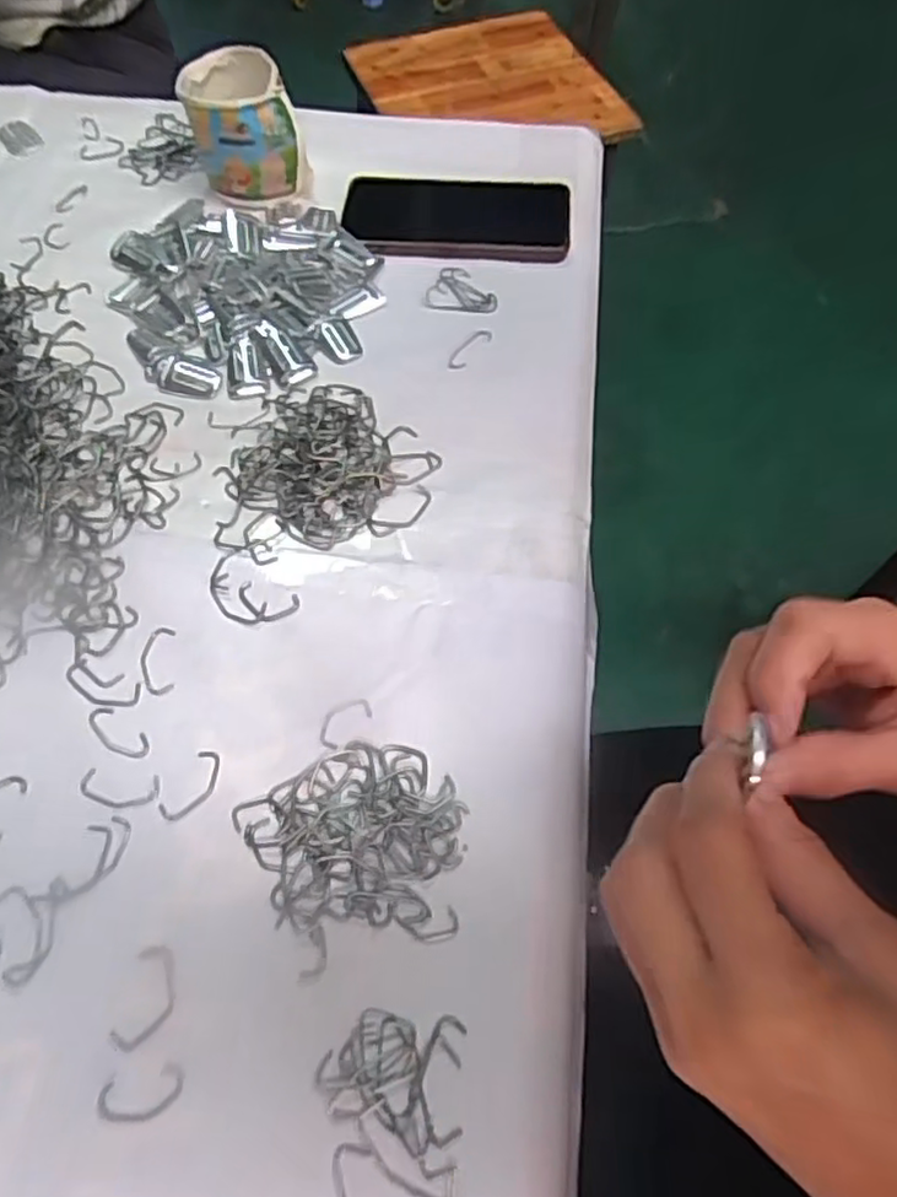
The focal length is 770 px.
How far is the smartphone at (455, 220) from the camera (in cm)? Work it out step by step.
Opposite edges: (340, 216), (570, 223)
Actual size across the view ≈ 17.2 cm
Apparent size = sqrt((570 - 340)^2 + (223 - 216)^2) = 230 px
Depth = focal length * actual size / apparent size = 770 * 17.2 / 230 = 57.6 cm
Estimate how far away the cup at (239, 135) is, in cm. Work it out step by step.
Opposite edges: (217, 48), (270, 205)
Actual size across the view ≈ 12.6 cm
Apparent size = sqrt((270 - 217)^2 + (205 - 48)^2) = 166 px
Depth = focal length * actual size / apparent size = 770 * 12.6 / 166 = 58.4 cm
